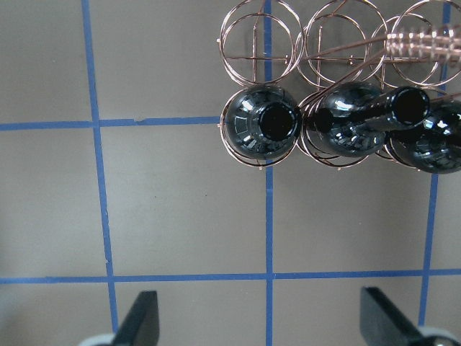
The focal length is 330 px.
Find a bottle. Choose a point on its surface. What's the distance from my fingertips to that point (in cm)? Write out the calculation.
Where the fingertips would meet: pixel (257, 296), depth ~ 16.0 cm
Bottle: pixel (263, 122), depth ~ 21.6 cm
Forward = object depth - fingertip depth = 21.6 - 16.0 = 5.6 cm
Right of the fingertips ~ 0.8 cm
Down from the fingertips ~ -9.1 cm
Straight-line distance = sqrt(forward**2 + right**2 + down**2) = sqrt(5.6**2 + 0.8**2 + (-9.1)**2) = 10.7 cm
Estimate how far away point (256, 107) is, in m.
0.289
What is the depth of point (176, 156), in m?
0.477
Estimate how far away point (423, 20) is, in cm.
43.8
